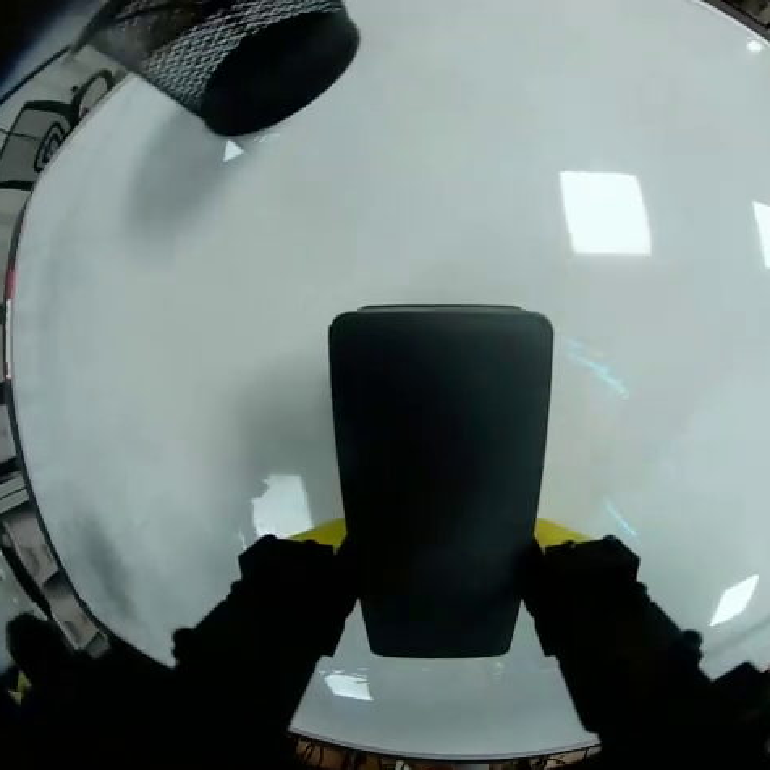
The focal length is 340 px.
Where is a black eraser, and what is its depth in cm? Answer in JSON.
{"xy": [442, 455], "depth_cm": 7.8}
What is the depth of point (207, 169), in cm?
10.3
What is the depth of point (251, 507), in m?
0.123
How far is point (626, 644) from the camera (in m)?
0.044
